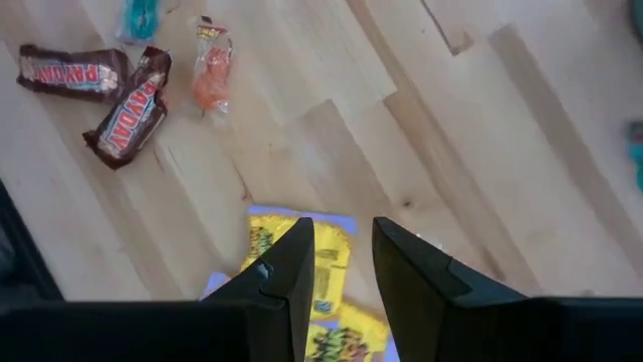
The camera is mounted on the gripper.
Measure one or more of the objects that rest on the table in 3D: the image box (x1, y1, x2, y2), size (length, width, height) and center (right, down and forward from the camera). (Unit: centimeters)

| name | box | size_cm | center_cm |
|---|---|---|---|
| brown candy bar | [83, 47, 172, 170] | [9.0, 3.7, 2.5] | [-13.4, -5.2, 24.1] |
| brown candy bar | [16, 44, 128, 104] | [8.8, 3.9, 2.0] | [-19.2, -8.1, 24.9] |

